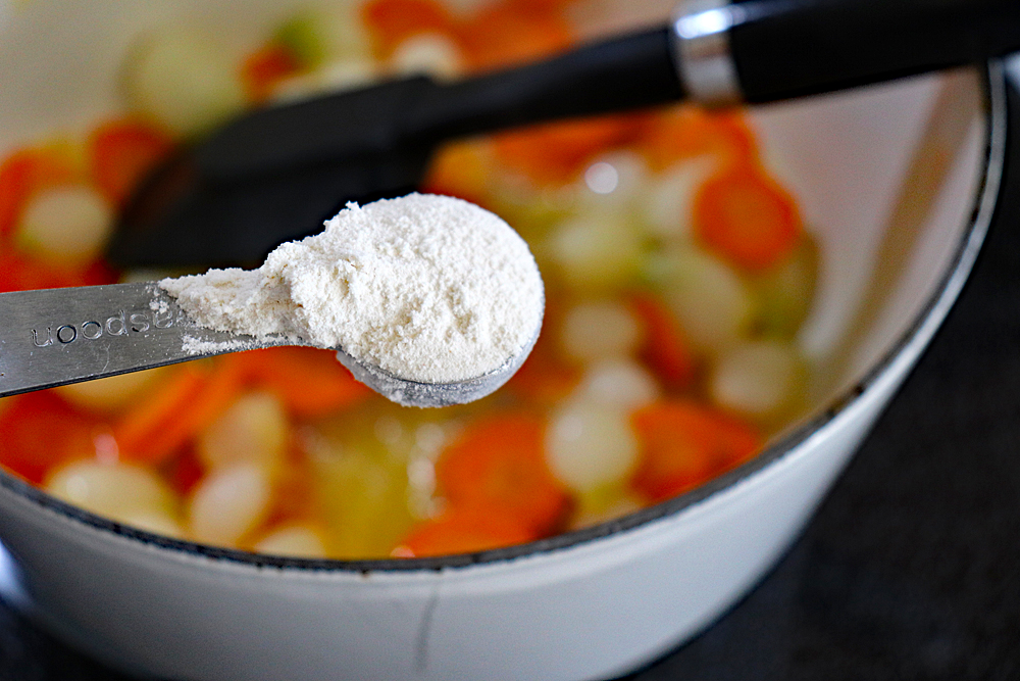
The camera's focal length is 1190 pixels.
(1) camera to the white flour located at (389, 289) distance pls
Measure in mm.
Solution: 176 mm from the camera.
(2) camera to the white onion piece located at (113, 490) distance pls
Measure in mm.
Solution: 244 mm from the camera.
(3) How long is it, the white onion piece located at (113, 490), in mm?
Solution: Roughly 27 mm.
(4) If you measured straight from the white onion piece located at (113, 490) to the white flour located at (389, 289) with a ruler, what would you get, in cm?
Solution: Somewhere around 10.0 cm.
